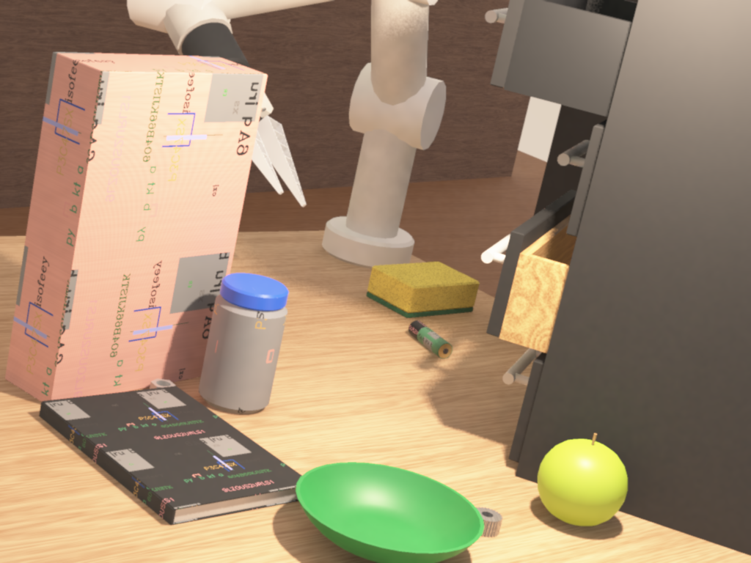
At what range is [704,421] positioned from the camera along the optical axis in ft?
4.046

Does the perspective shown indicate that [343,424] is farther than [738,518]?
Yes

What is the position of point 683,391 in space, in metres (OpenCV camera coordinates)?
(0.257, 0.092, 1.234)

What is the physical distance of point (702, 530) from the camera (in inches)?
49.34

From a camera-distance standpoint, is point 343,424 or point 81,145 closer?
point 81,145

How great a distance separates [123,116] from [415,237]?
4355 millimetres

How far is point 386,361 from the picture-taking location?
1.516 metres

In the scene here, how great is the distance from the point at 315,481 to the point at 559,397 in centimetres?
24.7

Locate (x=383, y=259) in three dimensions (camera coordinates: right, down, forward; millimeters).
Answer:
(10, -27, 1819)

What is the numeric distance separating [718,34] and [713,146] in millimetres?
89

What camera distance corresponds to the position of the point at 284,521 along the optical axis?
3.689 ft

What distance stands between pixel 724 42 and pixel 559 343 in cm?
28.5

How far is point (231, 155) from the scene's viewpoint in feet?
4.250

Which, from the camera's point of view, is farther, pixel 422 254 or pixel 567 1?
pixel 422 254

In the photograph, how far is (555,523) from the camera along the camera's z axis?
1225mm

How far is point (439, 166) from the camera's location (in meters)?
6.513

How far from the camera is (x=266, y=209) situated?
5468 mm
